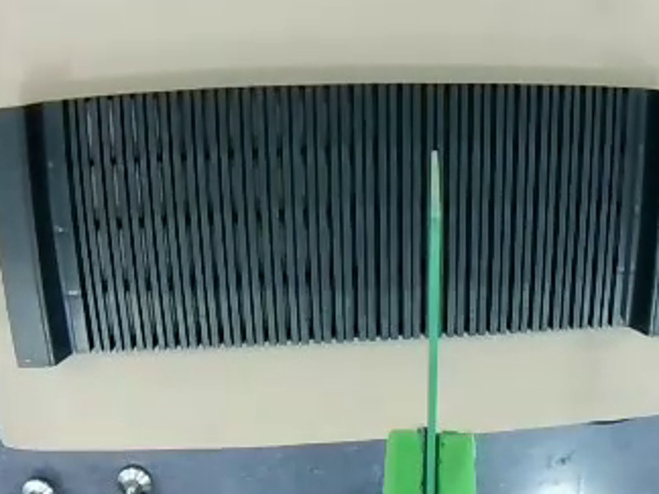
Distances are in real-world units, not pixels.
point (100, 492) to point (458, 234) straight line: 1.362 m
lens-to-point (381, 247) distance: 0.492 m
range to point (163, 159): 0.474 m
point (550, 393) range from camera: 0.548 m
